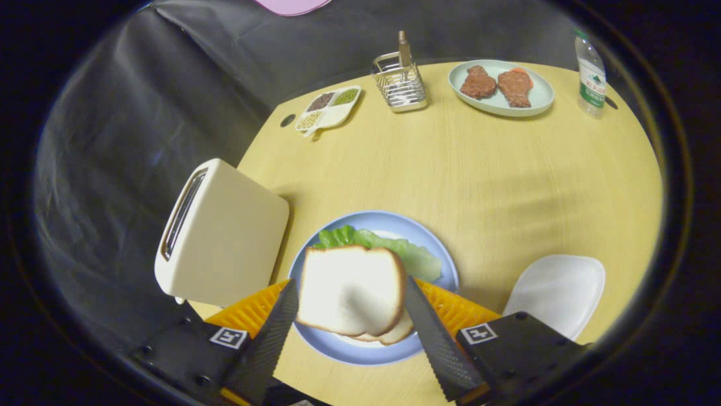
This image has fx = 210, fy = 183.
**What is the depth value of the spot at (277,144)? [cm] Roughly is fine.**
About 51 centimetres from the camera.

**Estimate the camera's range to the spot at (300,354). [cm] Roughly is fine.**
22 centimetres.

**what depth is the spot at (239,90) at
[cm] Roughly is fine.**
I'd say 66 centimetres.

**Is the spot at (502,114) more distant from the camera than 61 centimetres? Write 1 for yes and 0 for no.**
0

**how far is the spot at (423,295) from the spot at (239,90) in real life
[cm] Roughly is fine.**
Somewhere around 95 centimetres.

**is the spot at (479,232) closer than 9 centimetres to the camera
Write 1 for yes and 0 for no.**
0

